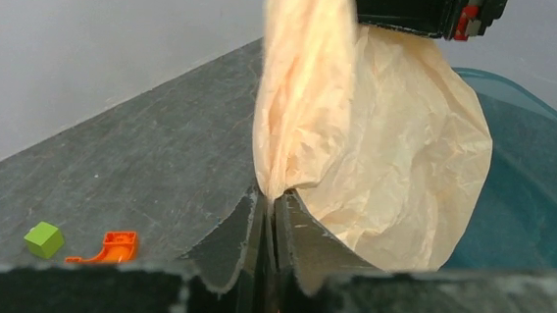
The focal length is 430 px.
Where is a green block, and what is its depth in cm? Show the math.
Location: (45, 241)
Edge pixels: (32, 228), (56, 251)
Size in pixels = √((56 - 32)² + (251 - 228)²) = 33 px
Real size ≈ 3.4 cm
Distance = focal length × real size / size in pixels = 430 × 3.4 / 33 = 44.3 cm
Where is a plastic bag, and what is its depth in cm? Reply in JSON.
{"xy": [395, 125], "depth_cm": 21.8}
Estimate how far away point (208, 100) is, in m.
0.689
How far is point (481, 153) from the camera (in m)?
0.243
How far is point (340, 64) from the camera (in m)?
0.143
